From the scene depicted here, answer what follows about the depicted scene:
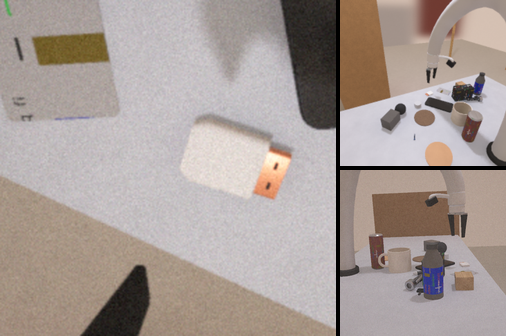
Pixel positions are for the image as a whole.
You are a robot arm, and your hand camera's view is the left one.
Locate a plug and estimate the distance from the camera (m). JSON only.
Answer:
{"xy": [233, 160], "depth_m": 0.252}

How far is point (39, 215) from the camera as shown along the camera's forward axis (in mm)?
1390

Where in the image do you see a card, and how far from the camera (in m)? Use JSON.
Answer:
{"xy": [39, 17], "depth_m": 0.249}

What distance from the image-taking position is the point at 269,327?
1.415 metres

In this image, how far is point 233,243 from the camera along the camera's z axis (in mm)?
283

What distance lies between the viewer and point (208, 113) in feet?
0.831
